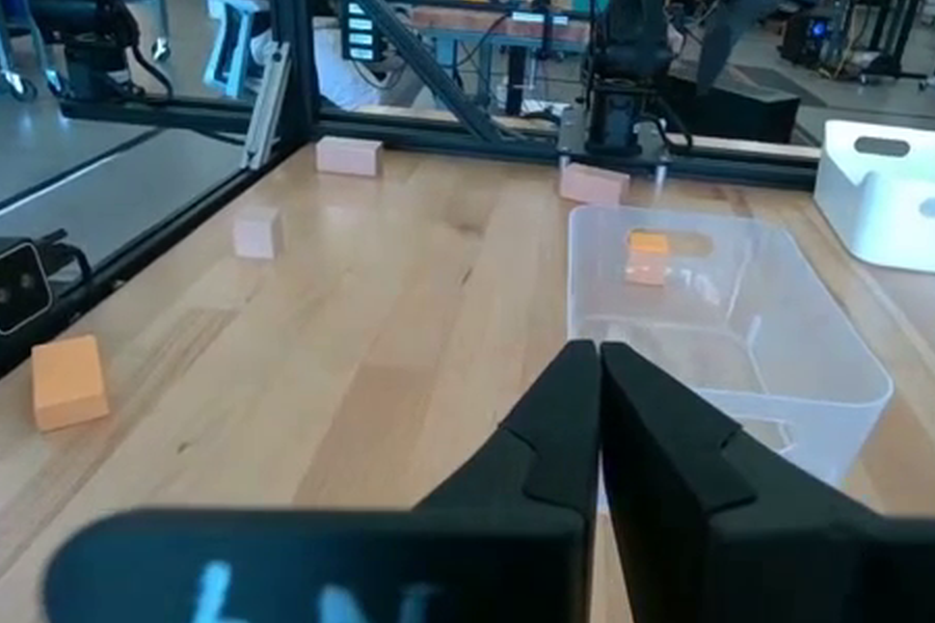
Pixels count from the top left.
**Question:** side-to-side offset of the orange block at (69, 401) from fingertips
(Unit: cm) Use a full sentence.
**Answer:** I need to move sideways to line up with the orange block at (69, 401), and the move is 23.9 centimeters to the left.

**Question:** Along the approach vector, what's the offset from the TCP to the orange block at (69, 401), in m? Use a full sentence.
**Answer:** In the pointing direction, the distance still to close between the jaws and the orange block at (69, 401) is 0.188 meters.

